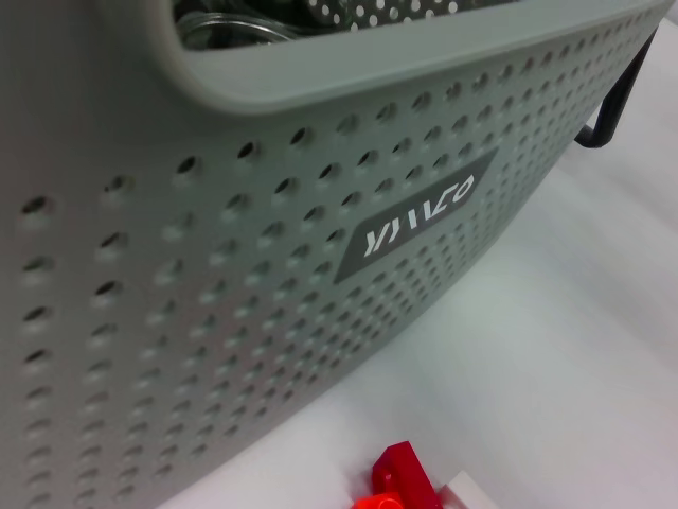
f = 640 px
* **lens-to-spot at pixel x=378, y=30 distance:** 3.7 inches
* **viewer distance to the spot at pixel x=314, y=387:** 8.1 inches
* **foreground pick, the spot at pixel x=198, y=91 vs the spot at pixel x=576, y=325:** The spot at pixel x=198, y=91
* **3D dist the spot at pixel x=555, y=263 to the spot at pixel x=576, y=325:** 1.6 inches
* **real distance the spot at pixel x=378, y=30 to the spot at pixel x=368, y=385:** 6.8 inches
